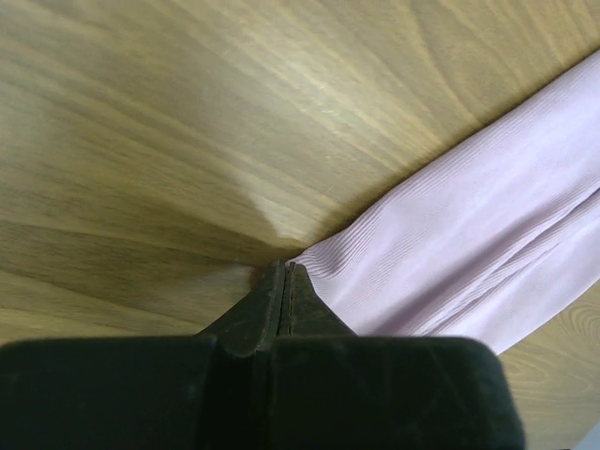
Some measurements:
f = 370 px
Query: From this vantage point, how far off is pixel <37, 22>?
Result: 0.091m.
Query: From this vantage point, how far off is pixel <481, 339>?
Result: 0.250m.
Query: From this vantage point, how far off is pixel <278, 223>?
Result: 0.150m.
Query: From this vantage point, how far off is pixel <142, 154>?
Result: 0.116m.
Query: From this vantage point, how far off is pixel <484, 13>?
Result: 0.146m.
